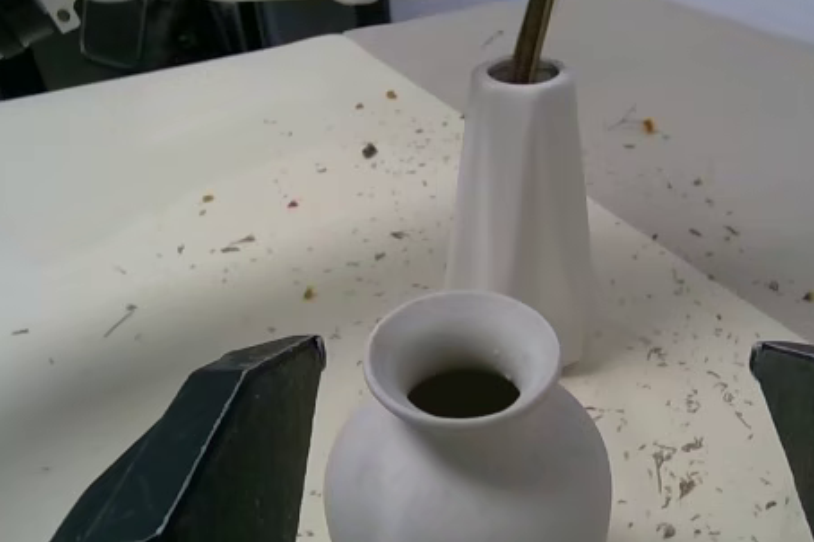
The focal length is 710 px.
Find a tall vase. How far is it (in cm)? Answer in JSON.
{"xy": [526, 200], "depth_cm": 29.8}
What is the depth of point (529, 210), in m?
0.300
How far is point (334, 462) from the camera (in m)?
0.185
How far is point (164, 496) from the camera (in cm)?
6.1
